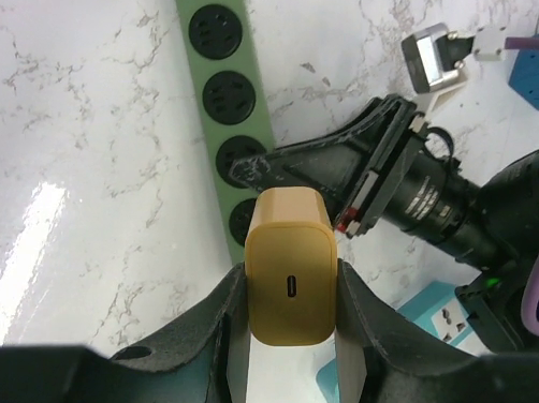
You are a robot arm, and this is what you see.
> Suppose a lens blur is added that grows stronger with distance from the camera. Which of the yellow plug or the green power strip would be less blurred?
The yellow plug
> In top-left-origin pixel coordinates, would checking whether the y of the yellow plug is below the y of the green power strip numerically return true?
No
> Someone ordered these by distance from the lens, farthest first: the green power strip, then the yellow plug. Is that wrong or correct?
Correct
